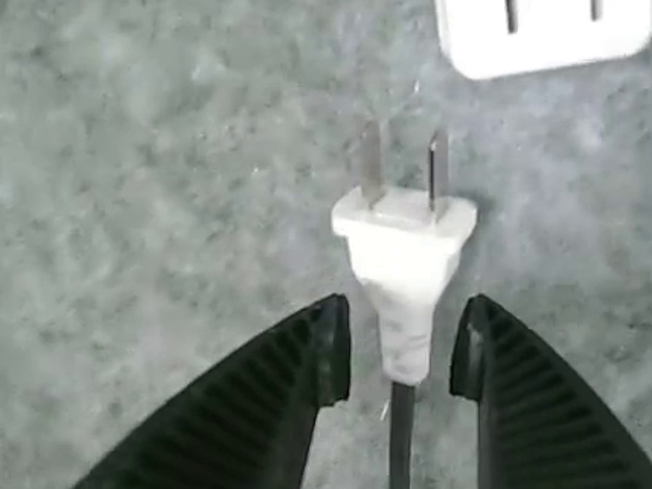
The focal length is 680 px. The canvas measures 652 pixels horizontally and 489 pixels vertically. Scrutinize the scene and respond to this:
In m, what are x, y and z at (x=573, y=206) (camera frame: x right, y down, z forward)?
(0.047, -0.007, 0.127)

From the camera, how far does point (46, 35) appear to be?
0.120m

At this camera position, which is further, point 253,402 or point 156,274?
point 156,274

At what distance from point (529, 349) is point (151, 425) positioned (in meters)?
0.059

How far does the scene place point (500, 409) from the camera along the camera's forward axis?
0.326 feet

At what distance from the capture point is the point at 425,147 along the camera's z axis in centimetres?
12.3

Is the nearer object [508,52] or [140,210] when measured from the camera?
[508,52]

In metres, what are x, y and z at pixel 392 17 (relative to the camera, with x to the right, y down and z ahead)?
(0.011, -0.038, 0.114)

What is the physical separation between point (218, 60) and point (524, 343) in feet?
0.232

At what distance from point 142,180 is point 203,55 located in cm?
2.6

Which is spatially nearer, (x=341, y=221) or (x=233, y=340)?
(x=341, y=221)

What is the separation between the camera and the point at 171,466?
91 millimetres

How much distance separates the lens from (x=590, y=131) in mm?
120

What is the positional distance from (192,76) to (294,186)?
0.026 m

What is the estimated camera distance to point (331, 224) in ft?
0.431

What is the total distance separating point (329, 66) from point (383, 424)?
0.258ft

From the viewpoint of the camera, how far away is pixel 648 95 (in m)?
0.116

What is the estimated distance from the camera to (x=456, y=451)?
15.4 centimetres

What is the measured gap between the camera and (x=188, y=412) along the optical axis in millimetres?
100

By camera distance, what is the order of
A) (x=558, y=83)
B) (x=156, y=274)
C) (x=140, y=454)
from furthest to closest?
1. (x=156, y=274)
2. (x=558, y=83)
3. (x=140, y=454)

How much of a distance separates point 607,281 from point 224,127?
0.080 m

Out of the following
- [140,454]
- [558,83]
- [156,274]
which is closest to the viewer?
[140,454]

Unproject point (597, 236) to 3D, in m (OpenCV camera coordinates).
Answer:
(0.053, -0.001, 0.129)
